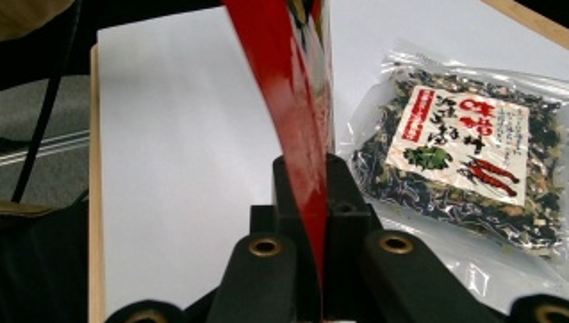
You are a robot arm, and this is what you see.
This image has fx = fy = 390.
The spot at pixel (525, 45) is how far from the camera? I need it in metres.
0.444 metres
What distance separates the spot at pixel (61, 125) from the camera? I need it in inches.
55.8 inches
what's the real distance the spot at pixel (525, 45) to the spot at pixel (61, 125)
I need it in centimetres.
147.4 centimetres
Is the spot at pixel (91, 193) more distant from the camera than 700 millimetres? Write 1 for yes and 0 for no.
0
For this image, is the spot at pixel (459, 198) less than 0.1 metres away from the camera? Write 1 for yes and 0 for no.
0
